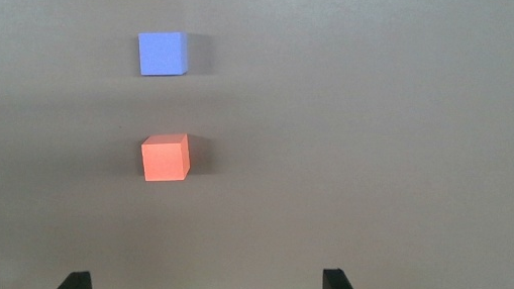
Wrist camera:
the orange block at pixel (165,152) depth estimate (inches) = 23.7
object width the blue block at pixel (163,51) (inches) = 2.7
the blue block at pixel (163,51) depth (inches) = 22.2
